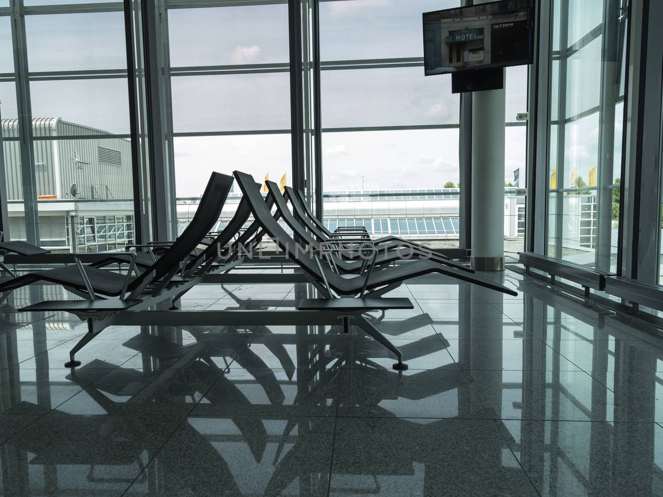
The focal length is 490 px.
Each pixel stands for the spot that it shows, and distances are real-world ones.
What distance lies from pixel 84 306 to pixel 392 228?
18.5 feet

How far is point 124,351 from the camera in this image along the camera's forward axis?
2.76 meters

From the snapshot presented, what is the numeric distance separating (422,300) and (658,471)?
9.17 feet

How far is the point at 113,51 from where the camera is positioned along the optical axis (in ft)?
22.8

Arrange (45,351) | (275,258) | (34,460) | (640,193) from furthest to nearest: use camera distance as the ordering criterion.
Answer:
1. (275,258)
2. (640,193)
3. (45,351)
4. (34,460)

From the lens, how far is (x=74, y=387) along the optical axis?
2181 mm

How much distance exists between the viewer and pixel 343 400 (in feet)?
6.50

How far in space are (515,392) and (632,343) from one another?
122 centimetres

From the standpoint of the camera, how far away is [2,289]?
8.21 feet

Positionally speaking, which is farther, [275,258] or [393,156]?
[393,156]

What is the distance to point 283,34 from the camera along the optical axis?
6.89 m

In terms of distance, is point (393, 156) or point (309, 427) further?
point (393, 156)

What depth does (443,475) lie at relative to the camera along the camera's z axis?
4.67 ft

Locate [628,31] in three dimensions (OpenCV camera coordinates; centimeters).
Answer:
(225, -164, 376)

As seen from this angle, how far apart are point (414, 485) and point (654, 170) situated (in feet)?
10.8

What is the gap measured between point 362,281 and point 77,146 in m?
5.85

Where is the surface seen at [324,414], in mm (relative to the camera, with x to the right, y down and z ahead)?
(-28, 624, 1852)

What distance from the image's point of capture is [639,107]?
3.61 meters

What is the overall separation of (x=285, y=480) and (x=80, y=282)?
1.69 meters

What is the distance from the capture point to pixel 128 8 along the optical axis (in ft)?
22.0

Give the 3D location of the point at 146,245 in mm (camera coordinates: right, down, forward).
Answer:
(-1175, -18, 3105)

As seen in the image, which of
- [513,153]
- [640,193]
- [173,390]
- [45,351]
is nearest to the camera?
[173,390]

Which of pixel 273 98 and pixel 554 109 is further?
pixel 273 98
